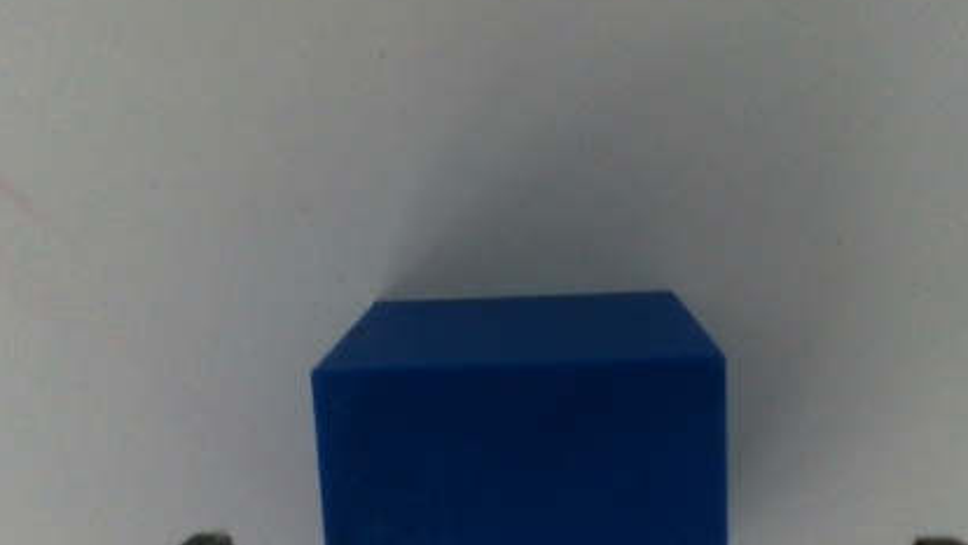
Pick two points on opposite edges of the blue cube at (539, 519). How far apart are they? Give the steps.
Real size ≈ 5.2 cm
Edges: (322, 527), (724, 514)
Size in the image = √((724 − 322)² + (527 − 514)²) = 402 px
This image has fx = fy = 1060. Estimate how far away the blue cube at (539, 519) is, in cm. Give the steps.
Depth = focal length × real size / size in the image = 1060 × 5.2 / 402 = 13.7 cm
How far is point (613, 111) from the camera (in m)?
0.16
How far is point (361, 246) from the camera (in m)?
0.17
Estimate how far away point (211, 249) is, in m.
0.17
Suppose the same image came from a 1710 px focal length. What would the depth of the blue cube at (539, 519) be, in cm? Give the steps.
Depth = focal length × real size / size in the image = 1710 × 5.2 / 402 = 22.1 cm
